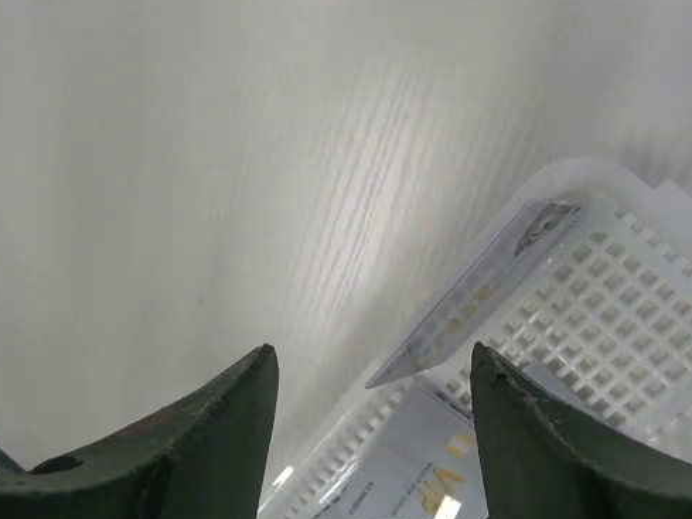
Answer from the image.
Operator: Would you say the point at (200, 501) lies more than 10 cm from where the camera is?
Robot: no
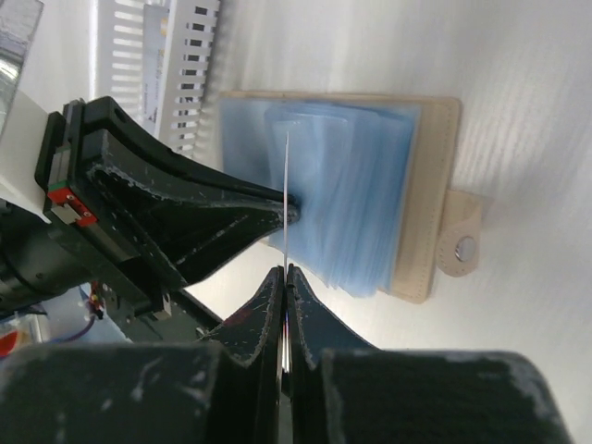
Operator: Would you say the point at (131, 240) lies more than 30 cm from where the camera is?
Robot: no
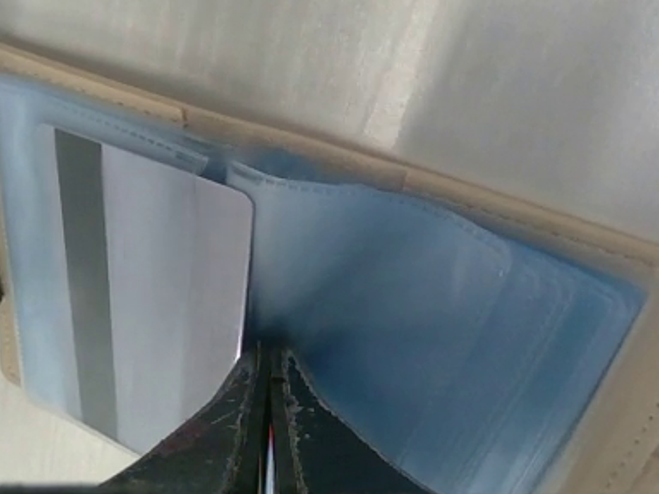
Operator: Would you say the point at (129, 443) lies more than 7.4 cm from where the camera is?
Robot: yes
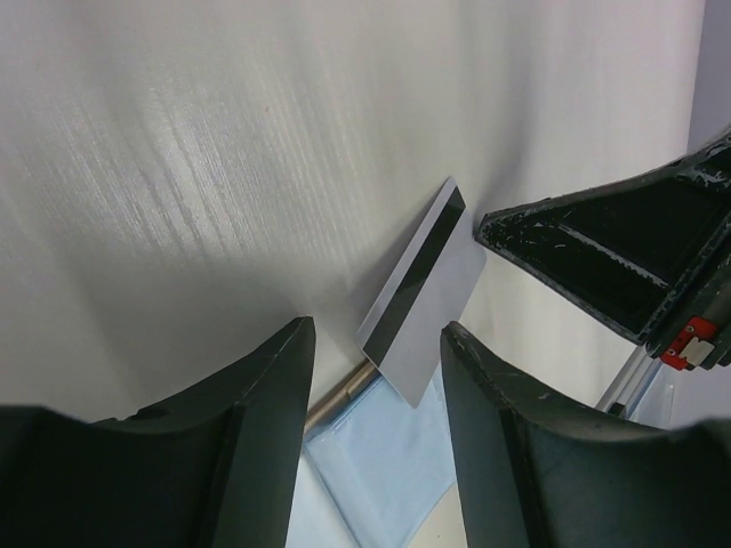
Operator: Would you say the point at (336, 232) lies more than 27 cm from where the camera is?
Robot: no
